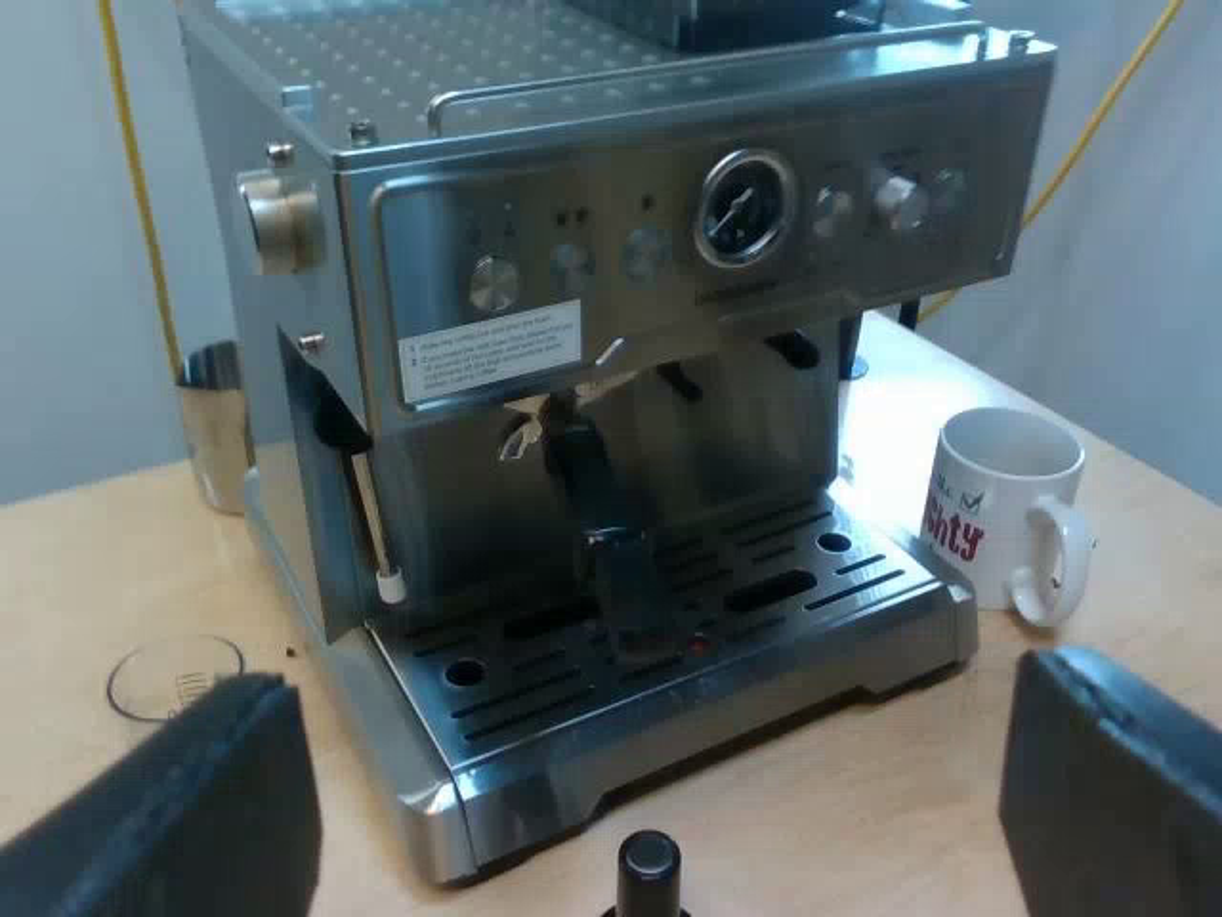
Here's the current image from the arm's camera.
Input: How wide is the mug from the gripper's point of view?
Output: ~3.7 in
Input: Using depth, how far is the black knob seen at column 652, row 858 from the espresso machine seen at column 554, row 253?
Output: ~9.1 in
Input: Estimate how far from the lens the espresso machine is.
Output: ~15.7 in
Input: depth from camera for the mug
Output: ~25.3 in
